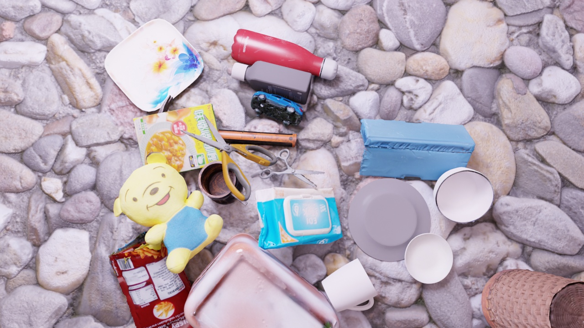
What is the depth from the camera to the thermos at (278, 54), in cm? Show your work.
Edges: (232, 44), (337, 73)
True size parallel to the image plane ≈ 24.4 cm
Size in the image = √((337 − 232)² + (73 − 44)²) = 109 px
Focal length ≈ 420 px
Depth = focal length × true size ÷ size in the image = 420 × 24.4 ÷ 109 = 94.0 cm
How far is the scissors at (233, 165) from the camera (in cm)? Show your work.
Edges: (182, 130), (248, 181)
True size parallel to the image plane ≈ 16.5 cm
Size in the image = √((248 − 182)² + (181 − 130)²) = 83 px
Depth = focal length × true size ÷ size in the image = 420 × 16.5 ÷ 83 = 83.5 cm
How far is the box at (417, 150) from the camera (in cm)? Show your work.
Edges: (363, 141), (474, 149)
True size parallel to the image plane ≈ 24.5 cm
Size in the image = √((474 − 363)² + (149 − 141)²) = 111 px
Depth = focal length × true size ÷ size in the image = 420 × 24.5 ÷ 111 = 92.7 cm
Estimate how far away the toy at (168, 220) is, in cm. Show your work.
Edges: (130, 174), (204, 248)
True size parallel to the image plane ≈ 20.3 cm
Size in the image = √((204 − 130)² + (248 − 174)²) = 105 px
Depth = focal length × true size ÷ size in the image = 420 × 20.3 ÷ 105 = 81.2 cm
